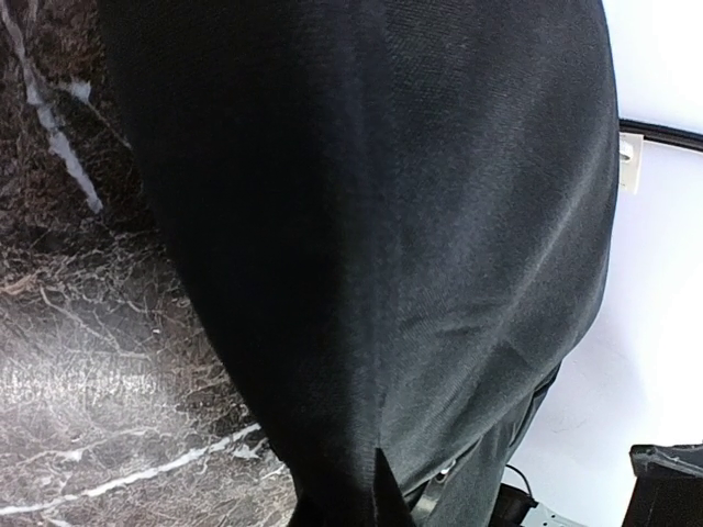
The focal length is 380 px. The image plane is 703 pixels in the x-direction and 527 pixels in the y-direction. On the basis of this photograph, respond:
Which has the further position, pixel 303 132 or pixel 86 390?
pixel 86 390

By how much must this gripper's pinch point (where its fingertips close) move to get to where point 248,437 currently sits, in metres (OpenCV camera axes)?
(-0.053, 0.040, 0.094)

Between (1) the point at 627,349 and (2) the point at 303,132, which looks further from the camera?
(1) the point at 627,349

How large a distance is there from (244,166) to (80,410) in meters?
0.118

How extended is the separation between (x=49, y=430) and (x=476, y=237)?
18.0 centimetres

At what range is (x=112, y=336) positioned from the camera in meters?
0.122

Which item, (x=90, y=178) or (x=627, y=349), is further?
(x=627, y=349)

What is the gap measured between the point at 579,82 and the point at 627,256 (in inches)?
26.58

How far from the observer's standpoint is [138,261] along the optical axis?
0.407 ft

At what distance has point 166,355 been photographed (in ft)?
0.463

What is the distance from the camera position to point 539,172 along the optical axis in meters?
0.137

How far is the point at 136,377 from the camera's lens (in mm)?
132

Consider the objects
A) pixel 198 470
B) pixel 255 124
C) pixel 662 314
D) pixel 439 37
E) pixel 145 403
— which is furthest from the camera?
pixel 662 314

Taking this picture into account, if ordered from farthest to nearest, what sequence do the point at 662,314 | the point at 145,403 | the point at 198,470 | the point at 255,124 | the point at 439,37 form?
the point at 662,314 → the point at 198,470 → the point at 145,403 → the point at 439,37 → the point at 255,124

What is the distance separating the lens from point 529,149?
133 millimetres

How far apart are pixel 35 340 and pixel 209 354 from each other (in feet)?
0.250

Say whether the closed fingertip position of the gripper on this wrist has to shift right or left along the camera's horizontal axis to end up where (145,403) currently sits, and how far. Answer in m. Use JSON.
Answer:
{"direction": "left", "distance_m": 0.085}

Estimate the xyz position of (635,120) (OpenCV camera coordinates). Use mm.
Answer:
(625, -308, 591)

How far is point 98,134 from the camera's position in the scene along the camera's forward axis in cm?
10.1

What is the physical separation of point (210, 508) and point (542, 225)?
226 millimetres

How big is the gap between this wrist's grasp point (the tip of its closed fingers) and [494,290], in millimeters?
86

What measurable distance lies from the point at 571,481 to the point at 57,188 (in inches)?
36.28

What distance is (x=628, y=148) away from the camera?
1.291ft

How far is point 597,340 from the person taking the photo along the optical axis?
0.640 m

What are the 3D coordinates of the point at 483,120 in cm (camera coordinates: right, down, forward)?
(5.0, -5.1, 12.0)

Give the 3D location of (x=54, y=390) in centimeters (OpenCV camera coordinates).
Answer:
(-10.7, 4.7, 10.6)

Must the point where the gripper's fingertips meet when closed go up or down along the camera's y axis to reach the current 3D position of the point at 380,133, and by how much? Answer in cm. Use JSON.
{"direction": "up", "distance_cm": 9.1}
